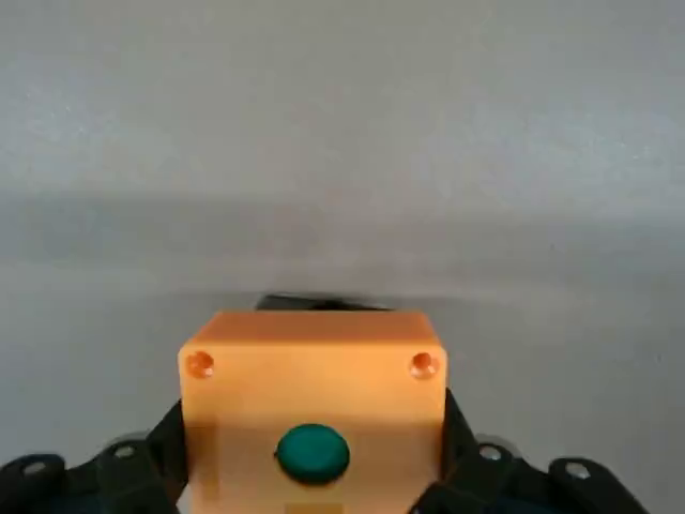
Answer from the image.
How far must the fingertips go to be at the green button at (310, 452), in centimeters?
3.6 centimeters.

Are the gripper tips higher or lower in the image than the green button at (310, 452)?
Higher.

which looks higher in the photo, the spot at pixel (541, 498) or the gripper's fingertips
The gripper's fingertips.

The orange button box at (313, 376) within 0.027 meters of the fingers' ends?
Nope.

